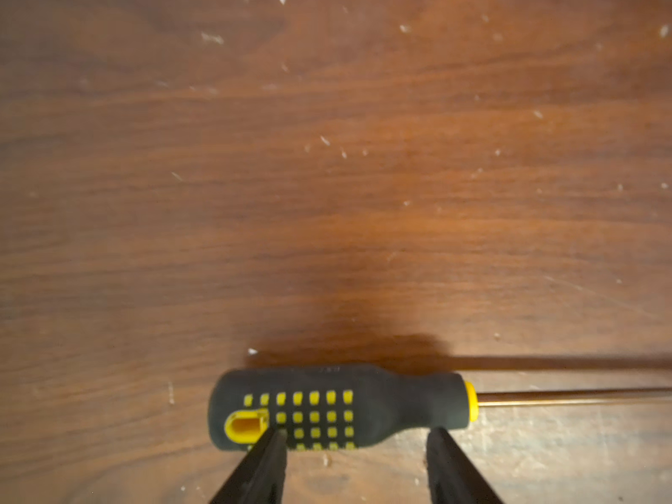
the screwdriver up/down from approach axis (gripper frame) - 0.010 m up
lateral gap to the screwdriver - 0.006 m to the left
